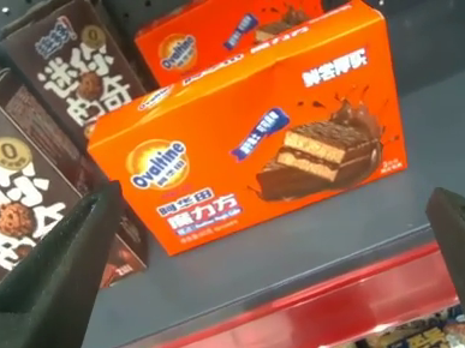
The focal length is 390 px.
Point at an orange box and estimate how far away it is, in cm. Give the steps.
Location: (252, 139)
Endpoints: (225, 61), (292, 210)
Span in pixels = sqrt((292 - 225)^2 + (210 - 61)^2) = 163 px
Real span ≈ 10.5 cm
Depth = focal length * real span / span in pixels = 390 * 10.5 / 163 = 25.1 cm
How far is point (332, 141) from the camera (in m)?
0.236
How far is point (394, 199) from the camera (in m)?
0.243
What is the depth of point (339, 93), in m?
0.216
